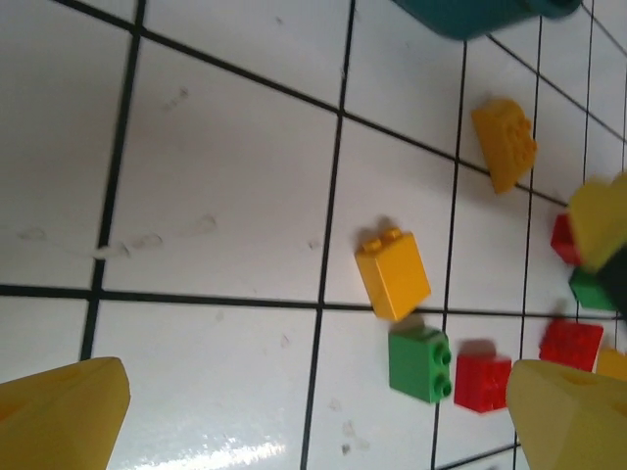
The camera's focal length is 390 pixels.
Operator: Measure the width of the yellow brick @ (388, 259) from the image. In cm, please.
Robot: 3.5
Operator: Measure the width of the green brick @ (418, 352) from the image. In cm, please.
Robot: 3.4
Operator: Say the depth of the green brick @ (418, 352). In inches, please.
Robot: 7.9
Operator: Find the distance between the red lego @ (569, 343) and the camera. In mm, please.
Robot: 310
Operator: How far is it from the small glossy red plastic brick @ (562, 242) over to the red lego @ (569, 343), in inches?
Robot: 3.3
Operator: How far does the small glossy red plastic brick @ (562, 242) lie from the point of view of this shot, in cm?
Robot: 32.8
